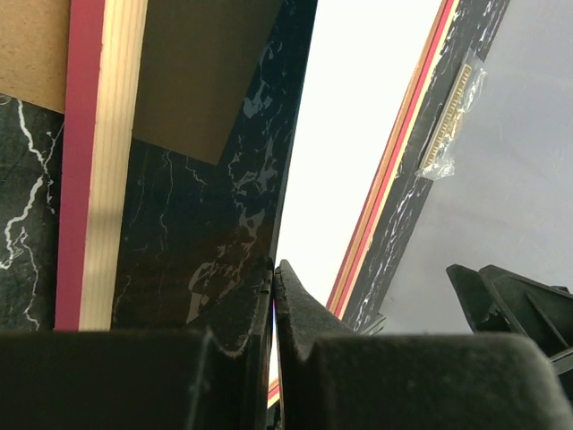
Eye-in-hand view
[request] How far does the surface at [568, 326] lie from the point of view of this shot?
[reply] Approximately 30.1 centimetres.
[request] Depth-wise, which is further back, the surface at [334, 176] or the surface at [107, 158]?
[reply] The surface at [334, 176].
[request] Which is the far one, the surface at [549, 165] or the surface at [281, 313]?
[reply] The surface at [549, 165].
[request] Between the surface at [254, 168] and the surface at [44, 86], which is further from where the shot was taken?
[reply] The surface at [254, 168].
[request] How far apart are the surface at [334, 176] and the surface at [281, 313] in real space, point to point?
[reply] Approximately 24.6 centimetres.
